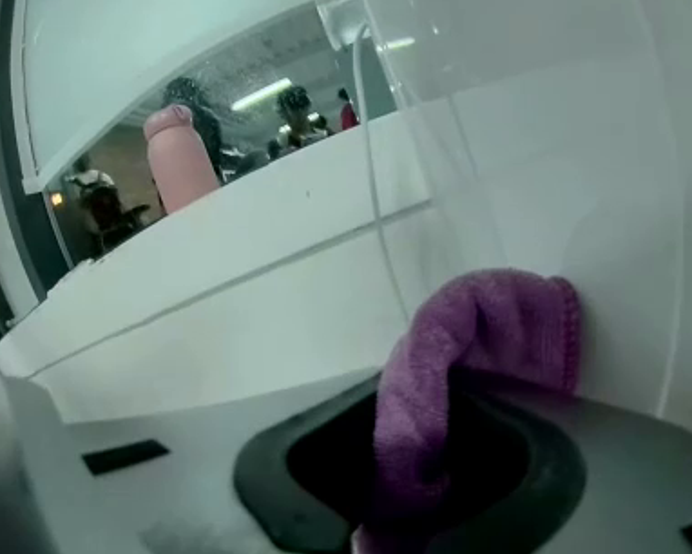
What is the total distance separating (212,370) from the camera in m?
0.341

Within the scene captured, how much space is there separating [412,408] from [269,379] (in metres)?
0.289

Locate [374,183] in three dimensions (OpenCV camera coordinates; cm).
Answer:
(2.6, -9.3, 26.5)

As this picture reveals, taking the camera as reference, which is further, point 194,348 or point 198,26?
point 198,26

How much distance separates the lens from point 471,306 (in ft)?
0.296

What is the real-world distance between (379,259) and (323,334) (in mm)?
102

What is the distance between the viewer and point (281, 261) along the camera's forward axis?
297 mm

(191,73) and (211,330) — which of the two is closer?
(211,330)

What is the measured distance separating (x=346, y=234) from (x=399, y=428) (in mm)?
220

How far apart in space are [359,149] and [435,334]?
22.7 centimetres

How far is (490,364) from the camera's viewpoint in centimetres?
9.5

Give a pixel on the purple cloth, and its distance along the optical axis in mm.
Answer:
(477, 335), 93 mm

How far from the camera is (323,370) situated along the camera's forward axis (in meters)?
0.319

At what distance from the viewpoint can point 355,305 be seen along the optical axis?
297mm

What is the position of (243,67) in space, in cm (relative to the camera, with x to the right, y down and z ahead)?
(-31.4, -54.3, 62.2)

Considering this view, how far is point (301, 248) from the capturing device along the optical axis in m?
0.292

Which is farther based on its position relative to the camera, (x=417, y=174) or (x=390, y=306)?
(x=390, y=306)

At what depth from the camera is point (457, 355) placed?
0.088 meters
